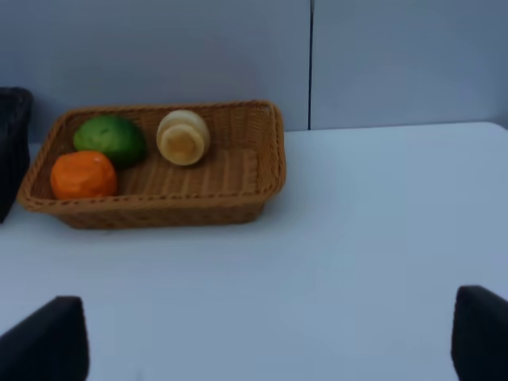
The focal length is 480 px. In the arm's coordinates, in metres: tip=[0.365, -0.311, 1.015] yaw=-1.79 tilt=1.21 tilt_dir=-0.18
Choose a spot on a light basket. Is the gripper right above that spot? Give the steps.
Light basket: at (159, 209)
Spot straight below the gripper: below the picture
Gap right in the picture ~ -0.127 m
Gap up in the picture ~ 0.299 m
Picture right, in the arm's axes = (cos(yaw), sin(yaw)) = (cos(-1.79), sin(-1.79)) = (-0.217, -0.976)
Picture up, in the arm's axes = (-sin(yaw), cos(yaw)) = (0.976, -0.217)
Move = gap right * picture right + gap up * picture up = -0.127 * (-0.217, -0.976) + 0.299 * (0.976, -0.217) = (0.319, 0.059) m
New position = tip + move = (0.365, -0.311) + (0.319, 0.059) = (0.684, -0.252) m
Length of the move = sqrt(0.319**2 + 0.059**2) = 0.324 m
Lined up (within 0.02 m)? 0.324 >= 0.02, so no
